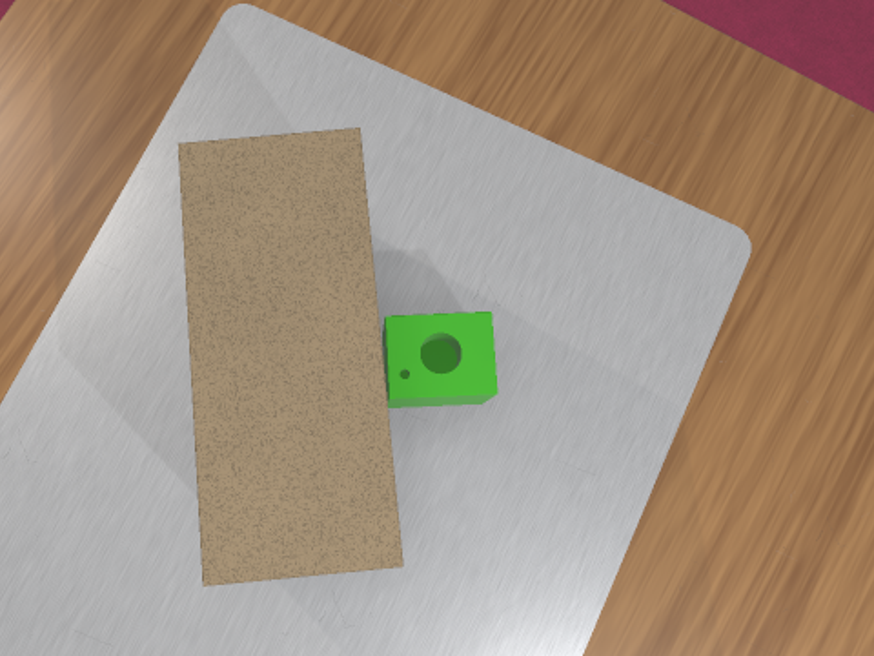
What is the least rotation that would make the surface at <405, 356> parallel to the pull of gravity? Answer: about 90°
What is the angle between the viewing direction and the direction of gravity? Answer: about 12°
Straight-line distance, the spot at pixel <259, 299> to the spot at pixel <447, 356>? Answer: about 17.4 centimetres
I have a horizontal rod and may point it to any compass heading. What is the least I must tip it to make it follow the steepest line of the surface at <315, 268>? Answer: about 0°
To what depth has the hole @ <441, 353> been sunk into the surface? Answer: about 2.8 centimetres
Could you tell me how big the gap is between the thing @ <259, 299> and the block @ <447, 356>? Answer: about 0.6 centimetres
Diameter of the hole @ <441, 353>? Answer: about 2.7 centimetres
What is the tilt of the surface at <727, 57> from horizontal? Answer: about 0°
